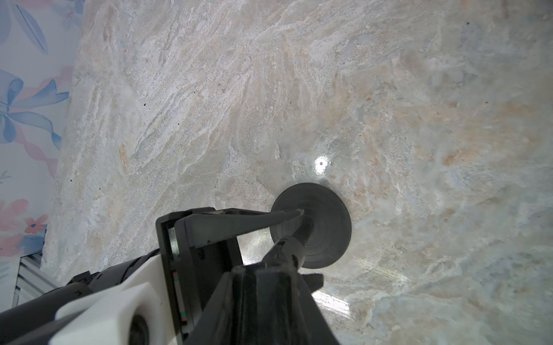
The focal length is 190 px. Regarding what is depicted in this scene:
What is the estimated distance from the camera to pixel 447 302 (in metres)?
0.236

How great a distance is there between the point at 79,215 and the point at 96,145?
0.151 metres

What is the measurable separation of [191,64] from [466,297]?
507 mm

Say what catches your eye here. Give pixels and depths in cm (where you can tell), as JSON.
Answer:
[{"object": "table", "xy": [419, 120], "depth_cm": 24.8}, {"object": "rod", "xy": [301, 238]}]

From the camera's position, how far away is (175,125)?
356mm

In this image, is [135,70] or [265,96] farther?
[135,70]

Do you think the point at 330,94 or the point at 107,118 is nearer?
the point at 330,94

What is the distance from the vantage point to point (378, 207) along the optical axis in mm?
260

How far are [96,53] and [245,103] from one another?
0.376 metres

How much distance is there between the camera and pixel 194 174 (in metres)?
0.342

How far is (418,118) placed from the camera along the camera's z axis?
24.8cm

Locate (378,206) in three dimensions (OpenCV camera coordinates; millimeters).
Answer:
(153, 42, 260)

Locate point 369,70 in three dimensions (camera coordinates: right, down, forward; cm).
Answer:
(14.4, -13.2, 26.6)

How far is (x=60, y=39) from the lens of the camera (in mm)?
468

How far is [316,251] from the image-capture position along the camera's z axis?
27.4cm

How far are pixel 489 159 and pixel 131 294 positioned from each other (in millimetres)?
358

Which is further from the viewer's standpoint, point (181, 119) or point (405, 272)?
point (181, 119)

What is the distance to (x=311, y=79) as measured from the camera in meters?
0.288
